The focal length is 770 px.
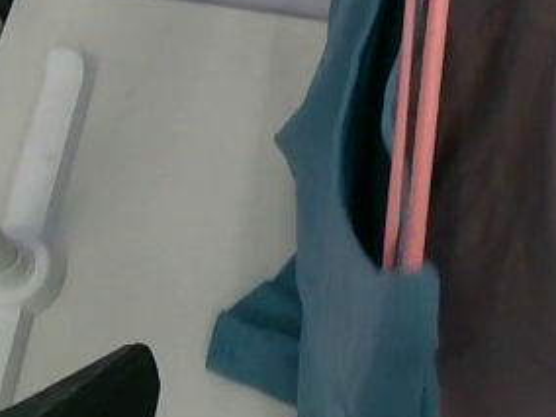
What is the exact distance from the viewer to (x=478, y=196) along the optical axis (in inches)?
16.05

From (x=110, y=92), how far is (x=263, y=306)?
22.5cm

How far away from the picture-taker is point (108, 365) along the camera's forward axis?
0.134 metres

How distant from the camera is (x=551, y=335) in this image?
1.074ft

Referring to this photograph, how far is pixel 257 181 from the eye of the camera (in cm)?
60.4

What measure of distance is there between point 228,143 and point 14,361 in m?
0.222

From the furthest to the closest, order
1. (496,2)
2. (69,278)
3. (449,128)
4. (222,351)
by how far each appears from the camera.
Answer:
(69,278) > (222,351) > (449,128) > (496,2)

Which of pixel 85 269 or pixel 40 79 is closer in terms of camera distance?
pixel 85 269

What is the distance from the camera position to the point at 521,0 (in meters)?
0.347

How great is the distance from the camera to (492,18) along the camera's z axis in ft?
1.238

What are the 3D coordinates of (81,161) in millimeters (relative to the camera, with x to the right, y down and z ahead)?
(-147, -34, 615)

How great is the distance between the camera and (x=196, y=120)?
629mm

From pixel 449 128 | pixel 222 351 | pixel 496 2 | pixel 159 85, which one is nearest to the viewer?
pixel 496 2

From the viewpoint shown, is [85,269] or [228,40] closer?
[85,269]

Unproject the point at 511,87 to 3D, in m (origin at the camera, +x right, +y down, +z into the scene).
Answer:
(0.113, -0.059, 0.362)

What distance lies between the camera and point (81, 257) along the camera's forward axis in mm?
581

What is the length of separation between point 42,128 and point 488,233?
0.359 metres

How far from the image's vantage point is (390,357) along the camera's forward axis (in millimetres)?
179

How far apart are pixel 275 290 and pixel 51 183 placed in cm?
18.2

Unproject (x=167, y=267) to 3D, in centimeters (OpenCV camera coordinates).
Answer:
(-7.9, 4.4, 57.5)

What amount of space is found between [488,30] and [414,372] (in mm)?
255

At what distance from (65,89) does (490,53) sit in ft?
1.158

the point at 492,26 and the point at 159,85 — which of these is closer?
the point at 492,26
